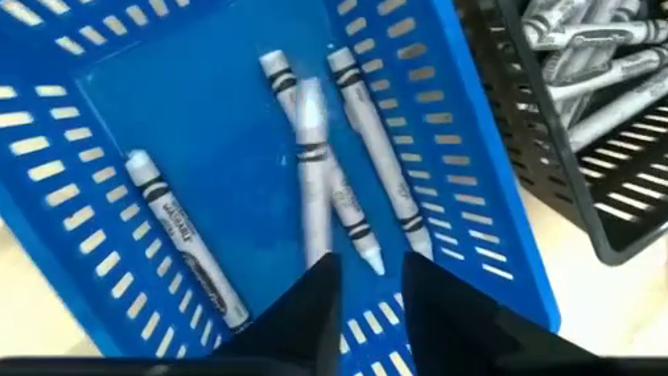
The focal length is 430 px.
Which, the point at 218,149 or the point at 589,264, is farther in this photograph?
the point at 589,264

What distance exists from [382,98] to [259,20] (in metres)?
0.05

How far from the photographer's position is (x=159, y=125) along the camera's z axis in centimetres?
13.9

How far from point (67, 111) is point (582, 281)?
0.21m

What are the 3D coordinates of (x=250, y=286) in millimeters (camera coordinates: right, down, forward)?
(-30, 36, 155)

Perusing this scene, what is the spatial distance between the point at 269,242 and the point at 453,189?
67 millimetres

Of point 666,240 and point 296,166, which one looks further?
point 666,240

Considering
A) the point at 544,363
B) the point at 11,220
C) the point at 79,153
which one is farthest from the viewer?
the point at 79,153

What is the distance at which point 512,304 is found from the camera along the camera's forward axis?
0.443 ft

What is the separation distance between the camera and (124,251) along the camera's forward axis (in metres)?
0.12

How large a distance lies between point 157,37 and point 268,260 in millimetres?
83

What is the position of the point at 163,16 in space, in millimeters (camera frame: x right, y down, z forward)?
(-51, -52, 129)

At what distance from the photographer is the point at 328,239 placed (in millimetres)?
156

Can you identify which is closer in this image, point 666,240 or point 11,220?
point 11,220

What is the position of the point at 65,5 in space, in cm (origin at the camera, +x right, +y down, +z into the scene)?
(-6.4, -4.4, 10.3)

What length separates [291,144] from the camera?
151 mm

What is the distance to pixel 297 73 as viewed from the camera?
147 millimetres

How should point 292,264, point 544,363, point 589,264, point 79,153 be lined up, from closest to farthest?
point 544,363, point 79,153, point 292,264, point 589,264

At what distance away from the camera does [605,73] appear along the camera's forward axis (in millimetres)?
162

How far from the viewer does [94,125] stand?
0.13 meters

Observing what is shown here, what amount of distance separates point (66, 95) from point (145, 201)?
0.04 meters

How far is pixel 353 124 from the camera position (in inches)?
6.06

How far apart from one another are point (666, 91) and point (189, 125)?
177mm
